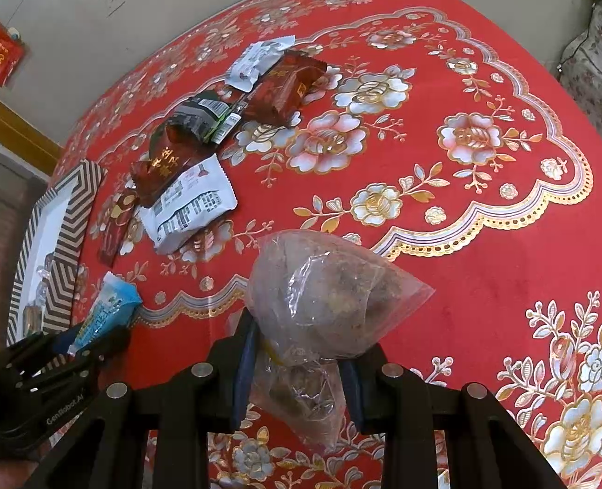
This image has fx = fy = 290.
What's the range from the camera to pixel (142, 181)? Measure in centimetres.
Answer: ~21.3 cm
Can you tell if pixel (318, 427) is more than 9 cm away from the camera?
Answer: yep
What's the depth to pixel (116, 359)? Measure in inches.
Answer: ~7.7 in
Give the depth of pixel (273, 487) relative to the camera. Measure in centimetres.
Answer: ~12.2 cm
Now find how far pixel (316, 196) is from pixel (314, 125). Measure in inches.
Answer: ~2.5 in
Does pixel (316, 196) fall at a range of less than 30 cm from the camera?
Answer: yep
